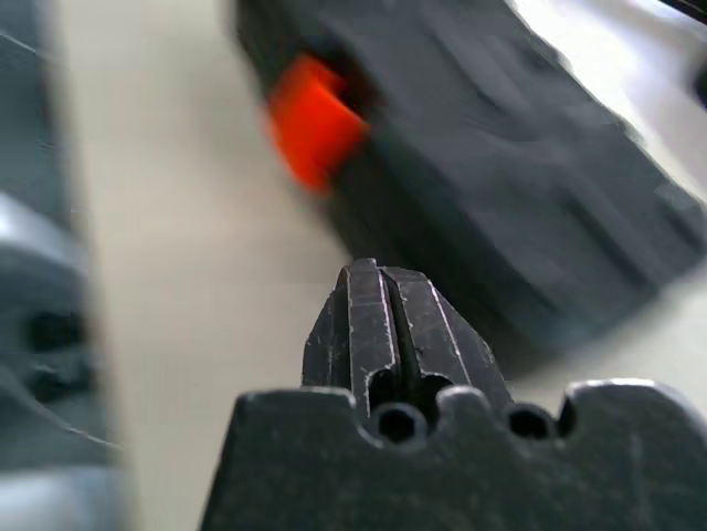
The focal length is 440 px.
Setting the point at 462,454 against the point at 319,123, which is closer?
the point at 462,454

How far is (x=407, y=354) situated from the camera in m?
0.068

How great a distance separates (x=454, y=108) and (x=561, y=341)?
94 millimetres

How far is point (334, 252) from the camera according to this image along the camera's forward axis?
189 millimetres

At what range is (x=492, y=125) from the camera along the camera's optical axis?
0.170 metres

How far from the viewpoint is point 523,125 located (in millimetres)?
174

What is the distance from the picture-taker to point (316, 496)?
0.157 ft

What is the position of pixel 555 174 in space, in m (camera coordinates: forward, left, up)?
(0.172, -0.082, 0.035)

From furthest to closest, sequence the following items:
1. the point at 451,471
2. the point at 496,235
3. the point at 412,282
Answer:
the point at 496,235, the point at 412,282, the point at 451,471

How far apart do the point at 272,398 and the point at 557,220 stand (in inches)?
5.42

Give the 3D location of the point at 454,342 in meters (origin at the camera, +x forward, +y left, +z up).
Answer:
(0.070, -0.017, -0.013)

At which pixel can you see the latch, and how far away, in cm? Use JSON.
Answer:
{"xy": [314, 120], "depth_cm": 16.0}

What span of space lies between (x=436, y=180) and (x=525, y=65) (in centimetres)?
9.7

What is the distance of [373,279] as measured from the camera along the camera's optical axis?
85 millimetres

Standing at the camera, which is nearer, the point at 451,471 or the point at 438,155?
the point at 451,471

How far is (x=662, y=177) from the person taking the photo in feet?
0.632

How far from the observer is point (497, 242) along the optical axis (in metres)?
0.145
